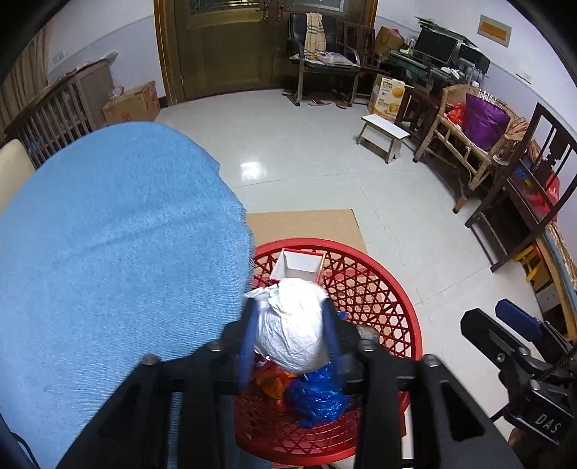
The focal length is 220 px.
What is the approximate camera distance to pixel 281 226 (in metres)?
0.409

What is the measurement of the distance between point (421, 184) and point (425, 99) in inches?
25.69

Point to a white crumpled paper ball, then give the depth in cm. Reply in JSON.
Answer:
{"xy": [292, 325], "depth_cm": 9.8}

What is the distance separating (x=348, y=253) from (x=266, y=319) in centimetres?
16.8

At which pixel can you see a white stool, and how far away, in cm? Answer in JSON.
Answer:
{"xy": [384, 135], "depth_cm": 120.2}

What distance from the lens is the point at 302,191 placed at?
1.094m

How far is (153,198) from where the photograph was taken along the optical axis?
0.216 m

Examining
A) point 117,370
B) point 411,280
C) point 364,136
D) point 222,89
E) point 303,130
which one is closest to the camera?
point 117,370

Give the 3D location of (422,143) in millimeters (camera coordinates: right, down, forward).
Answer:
(973, -752, 1257)

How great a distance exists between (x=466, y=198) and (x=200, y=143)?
1786 mm

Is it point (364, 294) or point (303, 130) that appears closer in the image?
point (364, 294)

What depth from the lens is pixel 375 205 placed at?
42.16 inches

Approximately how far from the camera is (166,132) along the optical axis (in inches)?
11.92

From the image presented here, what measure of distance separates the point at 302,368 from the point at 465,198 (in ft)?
4.840

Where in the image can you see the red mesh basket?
(389, 289)

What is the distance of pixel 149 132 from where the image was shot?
1.010 ft

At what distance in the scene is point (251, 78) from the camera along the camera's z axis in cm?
184.3

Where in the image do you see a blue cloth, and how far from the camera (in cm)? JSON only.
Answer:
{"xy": [108, 260], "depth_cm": 17.1}

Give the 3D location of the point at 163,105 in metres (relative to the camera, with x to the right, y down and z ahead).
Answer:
(-1.316, -1.512, 1.732)

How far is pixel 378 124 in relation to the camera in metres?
1.192

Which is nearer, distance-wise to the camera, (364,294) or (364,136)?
(364,294)
